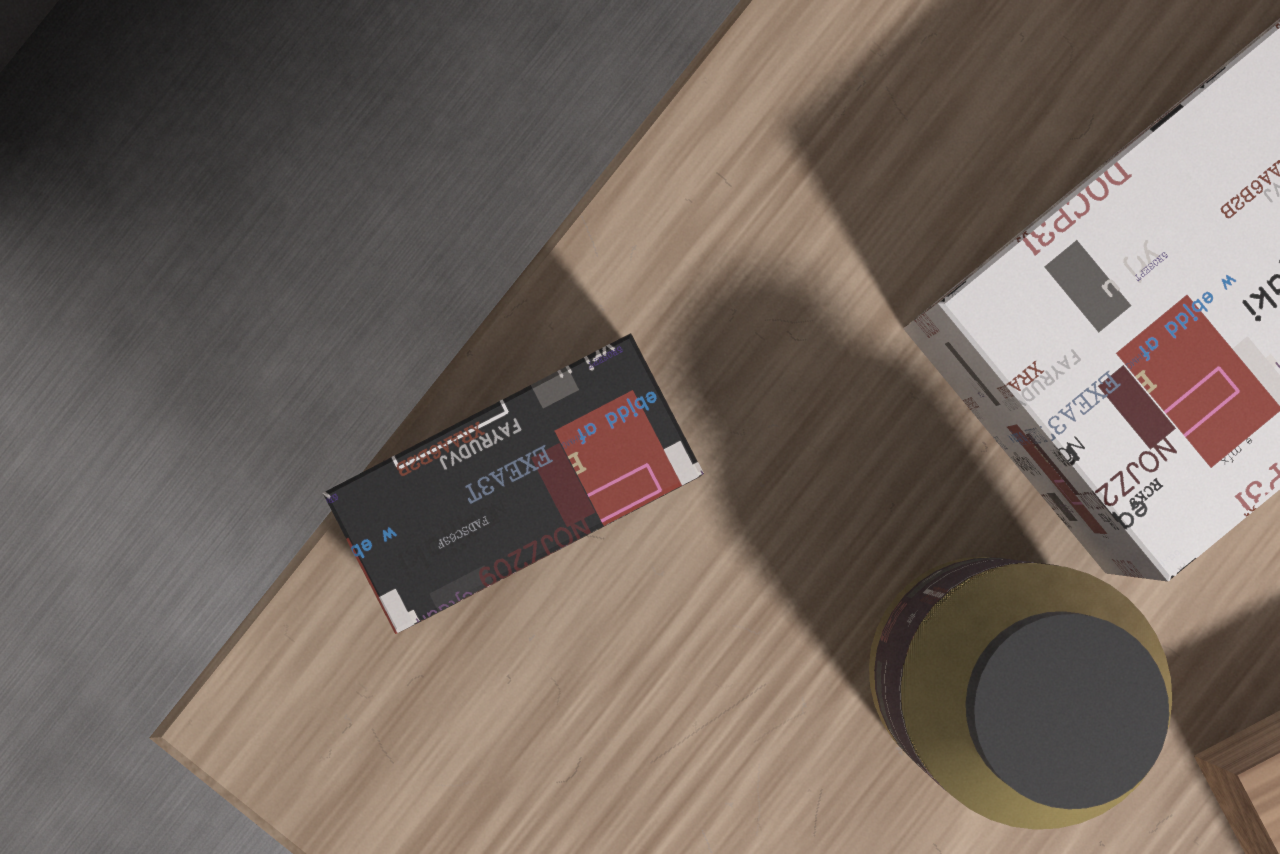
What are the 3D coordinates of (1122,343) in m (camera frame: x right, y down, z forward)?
(0.083, -0.014, 0.519)

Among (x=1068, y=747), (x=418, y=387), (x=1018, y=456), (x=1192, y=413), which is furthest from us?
(x=418, y=387)

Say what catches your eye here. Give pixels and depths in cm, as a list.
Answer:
- box (513, 483): 53.2 cm

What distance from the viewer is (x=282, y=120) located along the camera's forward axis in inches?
55.02

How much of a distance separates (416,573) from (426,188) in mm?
877

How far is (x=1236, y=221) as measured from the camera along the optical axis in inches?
20.46

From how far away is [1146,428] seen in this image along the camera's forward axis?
1.702 feet

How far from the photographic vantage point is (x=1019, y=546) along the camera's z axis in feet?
1.937

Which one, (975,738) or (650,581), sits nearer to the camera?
(975,738)

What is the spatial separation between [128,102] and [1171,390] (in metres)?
0.949

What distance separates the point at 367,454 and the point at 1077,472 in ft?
2.940

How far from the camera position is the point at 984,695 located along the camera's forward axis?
18.33 inches

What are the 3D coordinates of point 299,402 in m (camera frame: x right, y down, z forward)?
(-0.157, -0.011, 1.394)

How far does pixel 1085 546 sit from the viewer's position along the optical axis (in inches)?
23.08

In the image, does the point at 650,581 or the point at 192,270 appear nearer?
the point at 650,581

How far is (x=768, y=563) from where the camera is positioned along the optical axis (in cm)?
59.0

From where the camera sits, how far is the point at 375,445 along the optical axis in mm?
1393
